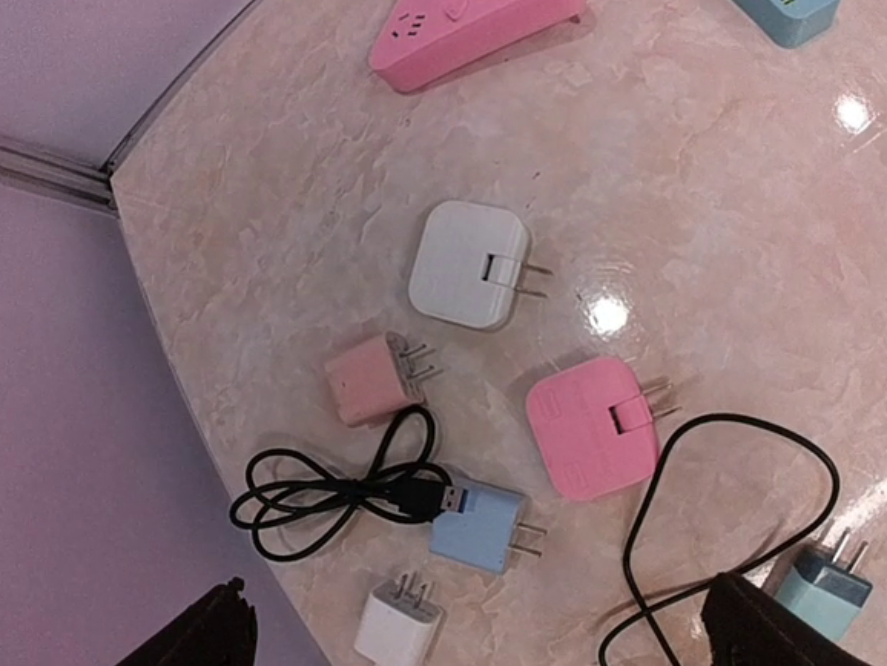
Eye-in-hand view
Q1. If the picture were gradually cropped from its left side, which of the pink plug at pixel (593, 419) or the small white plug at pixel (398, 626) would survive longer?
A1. the pink plug

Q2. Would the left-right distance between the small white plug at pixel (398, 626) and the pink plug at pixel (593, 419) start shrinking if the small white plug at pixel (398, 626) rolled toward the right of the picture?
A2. yes

